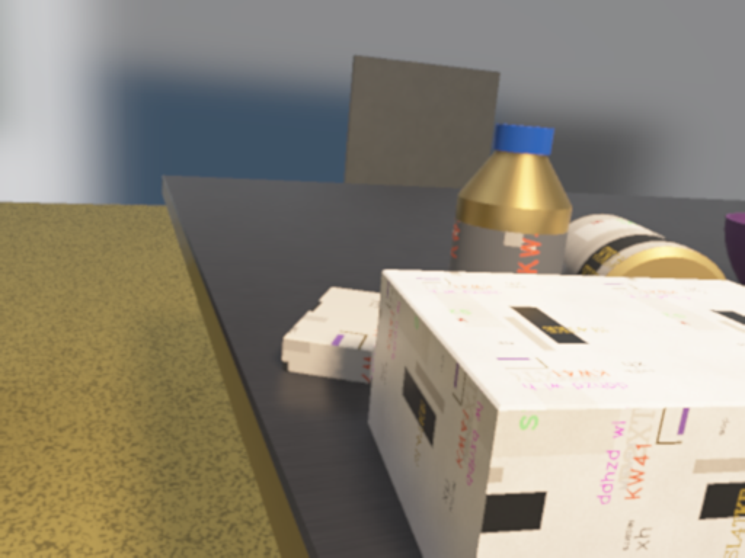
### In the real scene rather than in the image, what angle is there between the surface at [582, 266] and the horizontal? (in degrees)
65

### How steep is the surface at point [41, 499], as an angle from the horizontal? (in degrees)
0

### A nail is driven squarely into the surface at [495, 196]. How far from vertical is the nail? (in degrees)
56

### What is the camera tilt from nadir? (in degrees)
75

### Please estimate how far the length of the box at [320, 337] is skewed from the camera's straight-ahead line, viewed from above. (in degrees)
9

